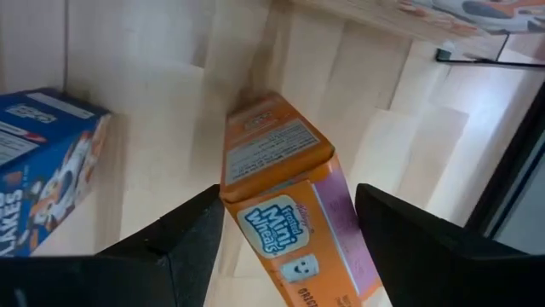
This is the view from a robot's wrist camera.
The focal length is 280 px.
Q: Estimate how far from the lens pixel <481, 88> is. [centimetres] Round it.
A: around 23 centimeters
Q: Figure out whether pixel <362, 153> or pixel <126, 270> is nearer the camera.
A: pixel <126, 270>
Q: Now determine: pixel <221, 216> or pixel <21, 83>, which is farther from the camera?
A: pixel <21, 83>
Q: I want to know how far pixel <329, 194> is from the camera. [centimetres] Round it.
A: around 9 centimeters
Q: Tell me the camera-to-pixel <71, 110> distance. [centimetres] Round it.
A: around 17 centimeters
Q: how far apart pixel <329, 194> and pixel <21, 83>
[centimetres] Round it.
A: around 21 centimeters
